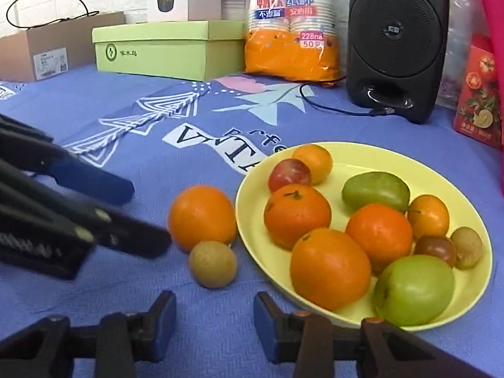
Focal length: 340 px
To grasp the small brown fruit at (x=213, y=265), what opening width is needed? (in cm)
2.6 centimeters
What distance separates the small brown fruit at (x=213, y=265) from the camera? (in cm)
17.5 centimeters
